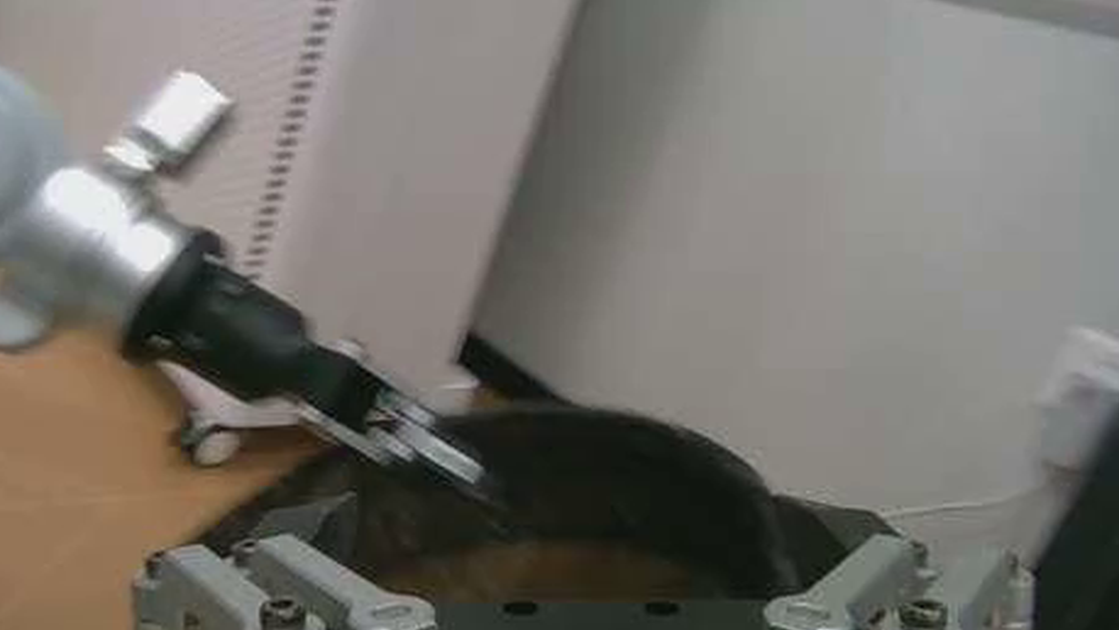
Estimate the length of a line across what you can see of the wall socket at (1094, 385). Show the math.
Actual size ≈ 13.2 cm
Endpoints: (1056, 469), (1116, 338)
Size in the image = √((1116 − 1056)² + (469 − 338)²) = 144 px
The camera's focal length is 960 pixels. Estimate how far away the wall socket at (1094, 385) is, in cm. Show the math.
Distance = focal length × actual size / size in the image = 960 × 13.2 / 144 = 88.0 cm
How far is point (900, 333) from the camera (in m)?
1.016
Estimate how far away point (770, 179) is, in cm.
114.4
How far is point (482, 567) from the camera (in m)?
0.480
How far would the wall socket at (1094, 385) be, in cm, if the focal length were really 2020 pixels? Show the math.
Distance = focal length × actual size / size in the image = 2020 × 13.2 / 144 = 185.2 cm
